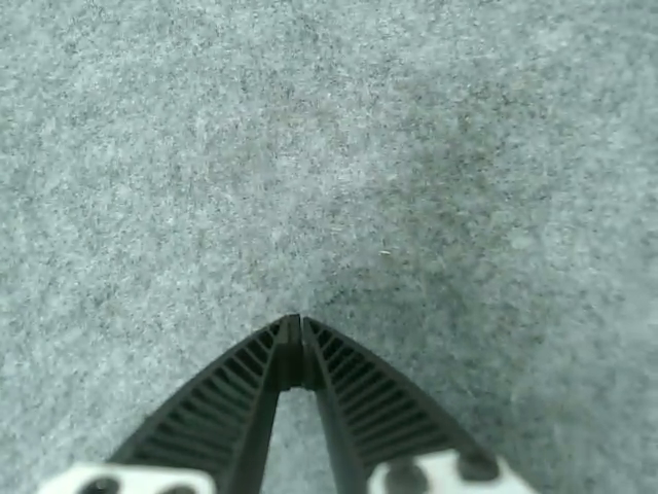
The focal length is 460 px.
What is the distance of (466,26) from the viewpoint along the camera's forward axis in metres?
0.181

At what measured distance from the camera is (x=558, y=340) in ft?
0.478

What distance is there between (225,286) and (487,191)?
98 millimetres

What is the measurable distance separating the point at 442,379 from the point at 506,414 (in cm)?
2.1

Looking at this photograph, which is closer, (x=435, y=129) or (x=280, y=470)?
(x=280, y=470)

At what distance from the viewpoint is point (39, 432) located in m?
0.159

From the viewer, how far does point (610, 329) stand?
144mm

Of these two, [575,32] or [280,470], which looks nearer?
[280,470]

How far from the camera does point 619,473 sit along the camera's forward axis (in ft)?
0.440

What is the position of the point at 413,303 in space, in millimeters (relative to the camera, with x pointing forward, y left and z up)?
(155, -29, -18)

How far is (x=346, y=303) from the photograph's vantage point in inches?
6.21

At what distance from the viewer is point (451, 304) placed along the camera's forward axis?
15.3 cm

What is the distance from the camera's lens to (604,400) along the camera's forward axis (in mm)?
139

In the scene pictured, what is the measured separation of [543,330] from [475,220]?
0.041m

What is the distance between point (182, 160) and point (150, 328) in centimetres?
6.5

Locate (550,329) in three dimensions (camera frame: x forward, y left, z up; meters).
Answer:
(0.147, -0.070, -0.026)

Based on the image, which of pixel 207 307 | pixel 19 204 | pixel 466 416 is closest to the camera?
pixel 466 416

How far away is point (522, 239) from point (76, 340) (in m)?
0.160

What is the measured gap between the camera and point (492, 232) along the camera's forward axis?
15.8 centimetres

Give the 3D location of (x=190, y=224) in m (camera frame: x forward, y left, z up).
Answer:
(0.174, 0.051, 0.009)

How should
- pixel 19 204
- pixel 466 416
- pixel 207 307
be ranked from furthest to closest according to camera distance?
1. pixel 19 204
2. pixel 207 307
3. pixel 466 416

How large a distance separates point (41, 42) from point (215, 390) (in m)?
0.195

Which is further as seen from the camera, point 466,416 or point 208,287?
point 208,287
